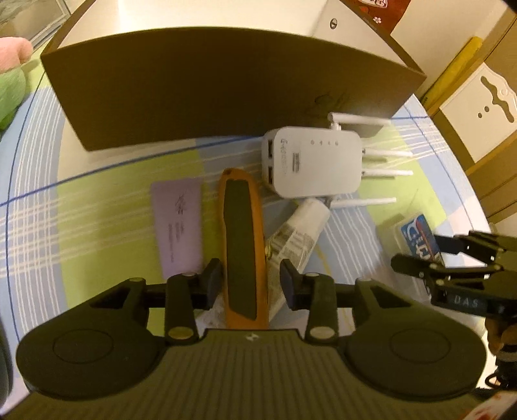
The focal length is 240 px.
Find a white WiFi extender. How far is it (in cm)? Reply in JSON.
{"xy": [311, 161], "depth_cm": 18.8}
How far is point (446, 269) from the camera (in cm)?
14.0
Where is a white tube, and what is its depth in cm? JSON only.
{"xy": [297, 233], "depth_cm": 18.0}
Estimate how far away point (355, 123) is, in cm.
20.9
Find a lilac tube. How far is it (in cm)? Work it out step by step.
Location: (179, 222)
Endpoints: (154, 230), (201, 226)
Apparent size = √((201 − 154)² + (230 − 226)²) = 47 px
Real size ≈ 3.8 cm
Distance from the camera = focal length × real size / apparent size = 240 × 3.8 / 47 = 19.4 cm
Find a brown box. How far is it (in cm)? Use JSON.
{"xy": [226, 90], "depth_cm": 17.2}
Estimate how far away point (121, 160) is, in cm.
19.9
